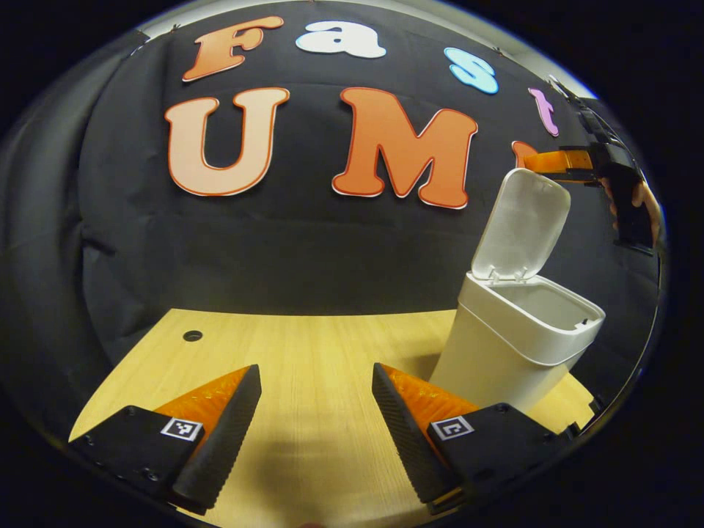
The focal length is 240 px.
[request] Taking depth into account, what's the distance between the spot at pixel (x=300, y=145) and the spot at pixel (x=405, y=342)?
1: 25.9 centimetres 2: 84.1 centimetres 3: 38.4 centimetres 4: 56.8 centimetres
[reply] 4
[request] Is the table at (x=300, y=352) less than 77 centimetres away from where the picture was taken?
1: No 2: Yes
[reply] 2
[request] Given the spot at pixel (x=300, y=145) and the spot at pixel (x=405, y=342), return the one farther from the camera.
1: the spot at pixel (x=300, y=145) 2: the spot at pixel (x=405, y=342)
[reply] 2
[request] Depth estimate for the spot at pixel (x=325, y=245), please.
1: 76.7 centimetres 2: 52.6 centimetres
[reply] 2
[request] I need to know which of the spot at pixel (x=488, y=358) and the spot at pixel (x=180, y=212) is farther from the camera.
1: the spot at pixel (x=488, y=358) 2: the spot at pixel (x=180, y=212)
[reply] 2
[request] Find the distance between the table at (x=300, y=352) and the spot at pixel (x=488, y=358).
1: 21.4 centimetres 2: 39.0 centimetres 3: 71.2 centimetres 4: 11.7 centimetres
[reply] 2
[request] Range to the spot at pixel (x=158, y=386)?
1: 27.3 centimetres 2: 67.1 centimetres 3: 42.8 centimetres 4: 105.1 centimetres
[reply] 1
